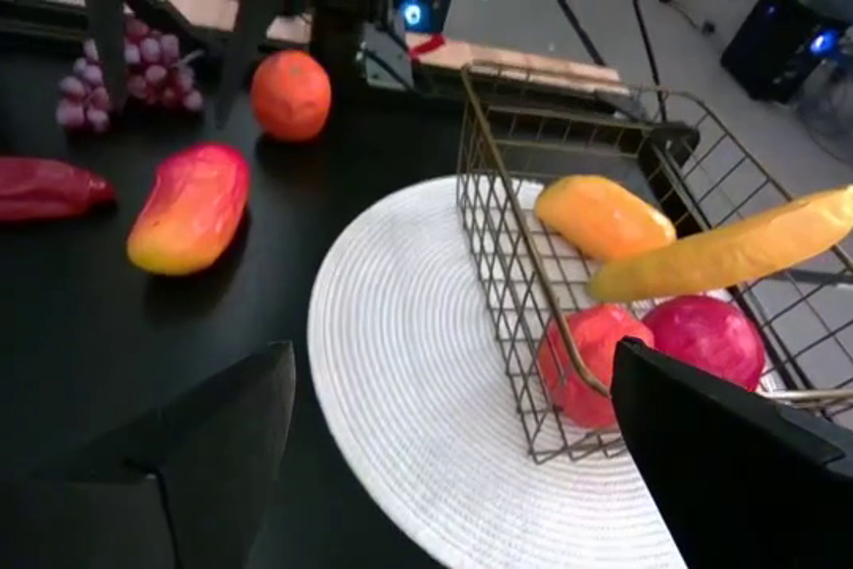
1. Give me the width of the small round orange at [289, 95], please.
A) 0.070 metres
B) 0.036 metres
A
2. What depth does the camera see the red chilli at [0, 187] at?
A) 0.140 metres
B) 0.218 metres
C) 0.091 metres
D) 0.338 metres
D
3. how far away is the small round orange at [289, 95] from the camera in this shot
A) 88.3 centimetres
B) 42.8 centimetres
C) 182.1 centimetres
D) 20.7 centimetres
B
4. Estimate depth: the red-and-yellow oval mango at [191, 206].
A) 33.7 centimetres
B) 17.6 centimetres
A
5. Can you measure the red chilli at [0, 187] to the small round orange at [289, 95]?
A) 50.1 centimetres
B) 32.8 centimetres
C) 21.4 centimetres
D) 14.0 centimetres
C
